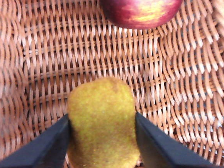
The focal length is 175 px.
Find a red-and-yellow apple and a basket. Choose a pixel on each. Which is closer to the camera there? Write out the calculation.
Red-and-yellow apple: pixel (141, 2), depth ≈ 12.3 cm
Basket: pixel (34, 60), depth ≈ 15.7 cm
Compare the depths: 12.3 < 15.7
Closer: red-and-yellow apple
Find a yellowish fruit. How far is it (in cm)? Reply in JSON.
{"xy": [101, 138], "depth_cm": 10.9}
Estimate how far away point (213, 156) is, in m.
0.138
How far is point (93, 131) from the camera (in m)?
0.108
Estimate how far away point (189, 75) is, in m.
0.149
